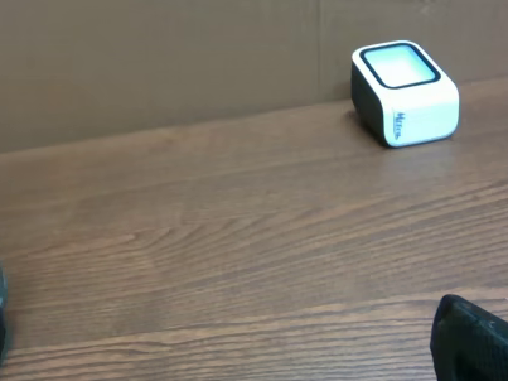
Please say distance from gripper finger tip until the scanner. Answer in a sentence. The scanner is 17.2in away.
